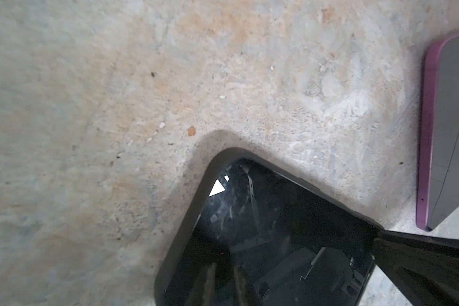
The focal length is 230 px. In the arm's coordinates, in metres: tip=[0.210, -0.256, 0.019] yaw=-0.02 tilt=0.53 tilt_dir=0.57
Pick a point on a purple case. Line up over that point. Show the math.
Purple case: pixel (452, 125)
Where the gripper would land: (214, 266)
Error right in the image ≈ 0.197 m
Error up in the image ≈ 0.049 m
Image right, in the arm's axes = (cos(yaw), sin(yaw)) = (cos(-0.02), sin(-0.02)) = (1.000, -0.020)
Image up, in the arm's axes = (-sin(yaw), cos(yaw)) = (0.020, 1.000)
Move = error right × image right + error up × image up = 0.197 × (1.000, -0.020) + 0.049 × (0.020, 1.000) = (0.198, 0.045) m
Goal = tip + move = (0.210, -0.256) + (0.198, 0.045) = (0.408, -0.211) m
Length of the move = √(0.198² + 0.045²) = 0.203 m
Lined up already (within 0.02 m)? 0.203 ≥ 0.02, so no
